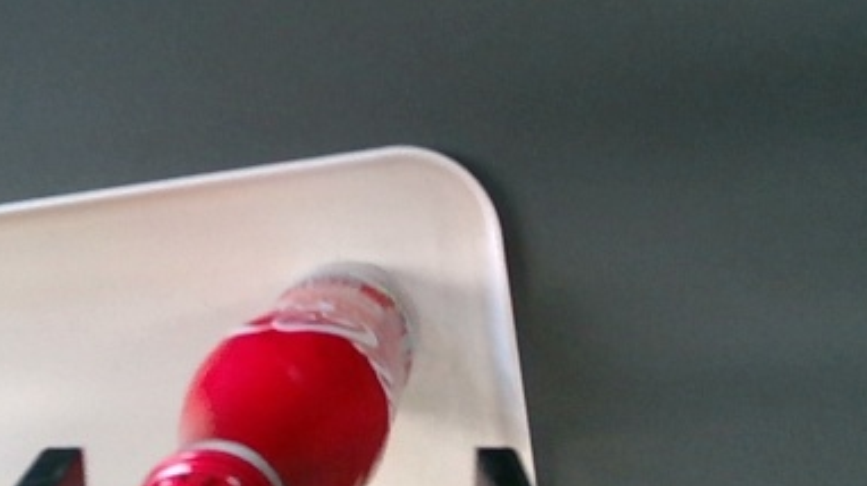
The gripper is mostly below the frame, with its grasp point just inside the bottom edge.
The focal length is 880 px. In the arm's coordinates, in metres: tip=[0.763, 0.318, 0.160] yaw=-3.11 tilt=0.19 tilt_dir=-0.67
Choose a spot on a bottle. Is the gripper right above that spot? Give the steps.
Bottle: pixel (291, 405)
Going straight down, the gripper lands at: (268, 481)
Gap right in the image ≈ 0.000 m
Gap up in the image ≈ 0.008 m
Image right, in the arm's axes = (cos(yaw), sin(yaw)) = (cos(-3.11), sin(-3.11)) = (-1.000, -0.032)
Image up, in the arm's axes = (-sin(yaw), cos(yaw)) = (0.032, -1.000)
Move = gap right * image right + gap up * image up = 0.000 * (-1.000, -0.032) + 0.008 * (0.032, -1.000) = (0.000, -0.008) m
Target = tip + move = (0.763, 0.318) + (0.000, -0.008) = (0.763, 0.310) m
Distance to move = sqrt(0.000^2 + (-0.008)^2) = 0.008 m
Lined up (within 0.02 m)? 0.008 < 0.02, so yes
